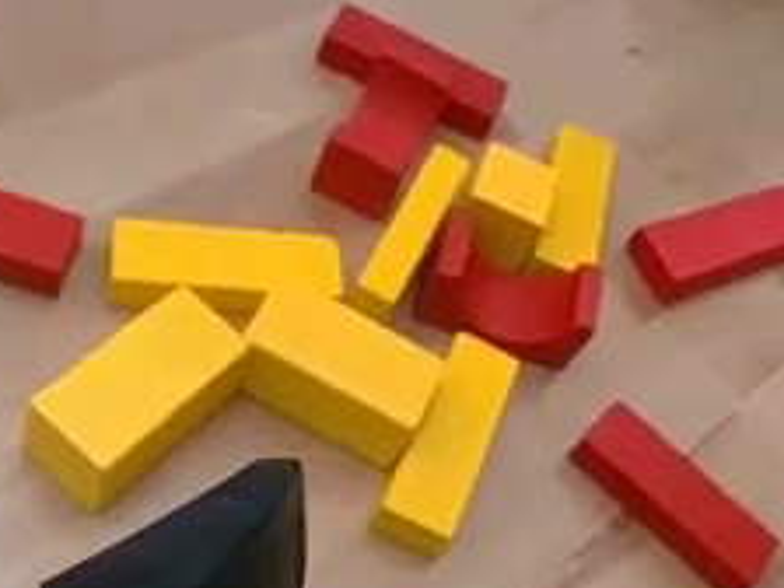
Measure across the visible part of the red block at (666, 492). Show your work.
Physical size ≈ 7.6 cm
Edges: (591, 426), (762, 577)
Size in pixels = √((762 − 591)² + (577 − 426)²) = 228 px
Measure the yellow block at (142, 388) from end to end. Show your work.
Physical size ≈ 6.6 cm
Edges: (47, 469), (223, 320)
Size in pixels = √((223 − 47)² + (469 − 320)²) = 231 px
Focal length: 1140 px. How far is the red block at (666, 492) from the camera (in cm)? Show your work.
Depth = focal length × physical size / size in pixels = 1140 × 7.6 / 228 = 38.0 cm
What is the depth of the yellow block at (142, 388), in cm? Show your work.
Depth = focal length × physical size / size in pixels = 1140 × 6.6 / 231 = 32.6 cm
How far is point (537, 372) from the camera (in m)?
0.414
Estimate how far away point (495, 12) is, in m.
0.511
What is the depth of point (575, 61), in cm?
51.3
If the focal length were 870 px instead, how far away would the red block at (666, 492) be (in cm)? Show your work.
Depth = focal length × physical size / size in pixels = 870 × 7.6 / 228 = 29.0 cm
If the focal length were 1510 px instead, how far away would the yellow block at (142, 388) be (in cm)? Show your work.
Depth = focal length × physical size / size in pixels = 1510 × 6.6 / 231 = 43.1 cm
